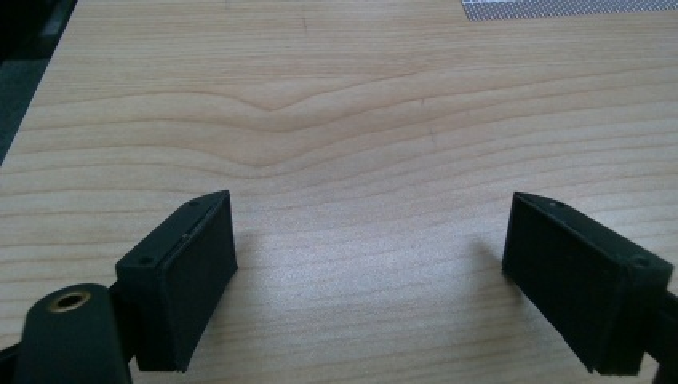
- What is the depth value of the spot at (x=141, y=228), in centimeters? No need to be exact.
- 11 centimeters
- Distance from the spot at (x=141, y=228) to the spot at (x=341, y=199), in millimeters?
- 65 millimeters
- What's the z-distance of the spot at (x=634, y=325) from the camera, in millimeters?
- 61 millimeters
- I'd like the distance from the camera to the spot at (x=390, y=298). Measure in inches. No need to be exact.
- 4 inches
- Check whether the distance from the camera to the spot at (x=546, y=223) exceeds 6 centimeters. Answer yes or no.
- yes
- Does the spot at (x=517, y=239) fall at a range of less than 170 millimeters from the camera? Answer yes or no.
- yes
